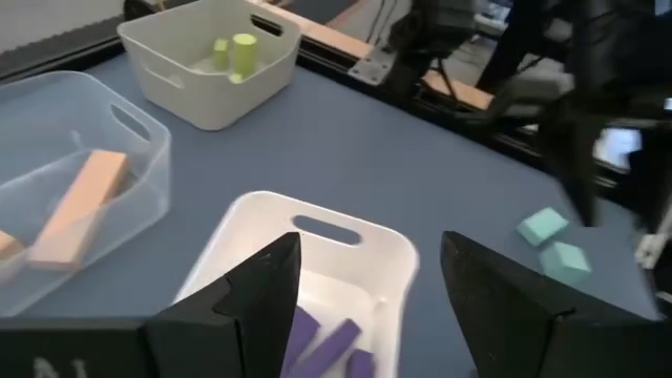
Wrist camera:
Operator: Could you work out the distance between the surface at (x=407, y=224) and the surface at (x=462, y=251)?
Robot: About 28.8 cm.
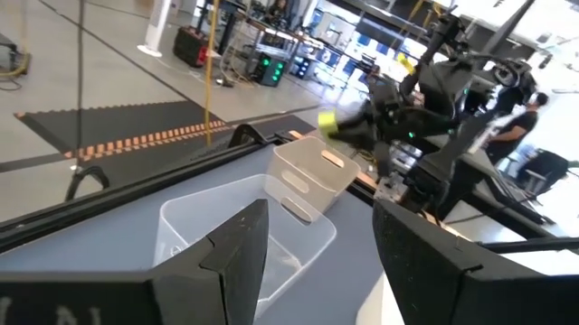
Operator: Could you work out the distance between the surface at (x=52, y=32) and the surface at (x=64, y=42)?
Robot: About 23.0 cm.
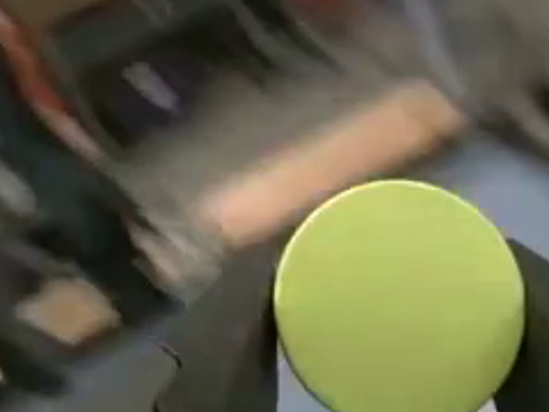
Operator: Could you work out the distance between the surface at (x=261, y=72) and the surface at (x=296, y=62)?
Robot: About 21.4 cm.
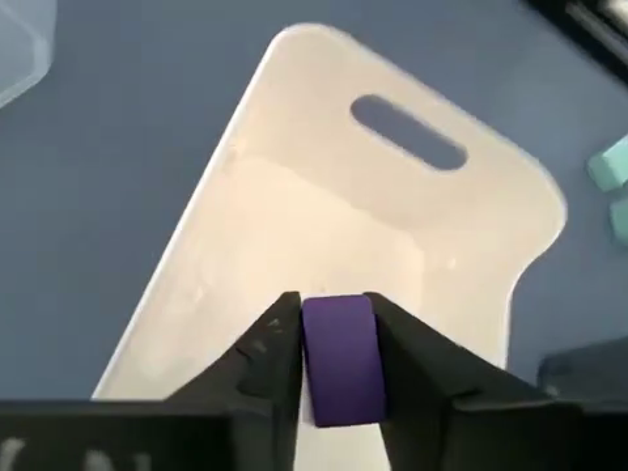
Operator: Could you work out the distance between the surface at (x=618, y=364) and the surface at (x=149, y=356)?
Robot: About 22.8 cm.
